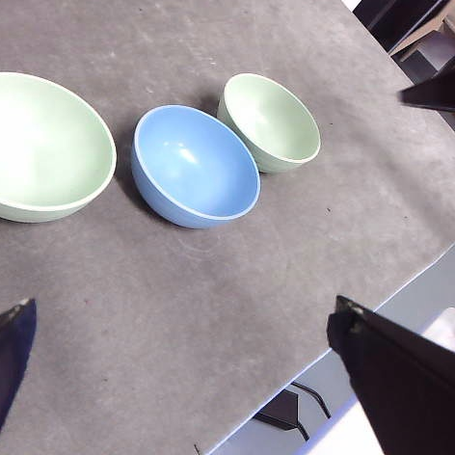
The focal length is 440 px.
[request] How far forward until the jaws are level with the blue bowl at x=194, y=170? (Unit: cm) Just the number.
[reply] 36.2
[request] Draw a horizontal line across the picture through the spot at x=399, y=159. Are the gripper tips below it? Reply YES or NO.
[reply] YES.
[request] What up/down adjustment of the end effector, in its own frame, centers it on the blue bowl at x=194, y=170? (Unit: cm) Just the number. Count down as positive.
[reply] 4.0
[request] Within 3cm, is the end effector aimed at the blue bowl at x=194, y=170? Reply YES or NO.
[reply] NO.
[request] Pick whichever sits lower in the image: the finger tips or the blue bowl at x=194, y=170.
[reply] The finger tips.
